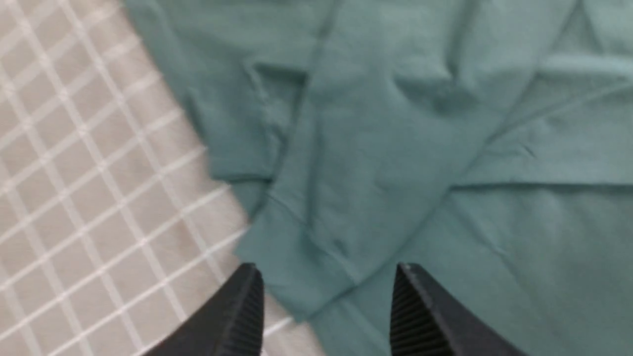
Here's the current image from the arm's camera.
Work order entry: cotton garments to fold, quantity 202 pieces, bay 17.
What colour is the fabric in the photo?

The fabric is a muted teal green.

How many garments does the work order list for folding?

202 pieces

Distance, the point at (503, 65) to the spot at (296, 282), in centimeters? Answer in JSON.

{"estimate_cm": 22.0}

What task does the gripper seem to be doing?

Handling or folding a piece of cloth

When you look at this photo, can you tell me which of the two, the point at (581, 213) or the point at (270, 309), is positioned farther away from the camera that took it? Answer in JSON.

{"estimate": "point at (270, 309)"}

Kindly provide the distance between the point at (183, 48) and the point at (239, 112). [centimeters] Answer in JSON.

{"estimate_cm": 7.7}

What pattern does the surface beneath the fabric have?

A pale grid or check pattern

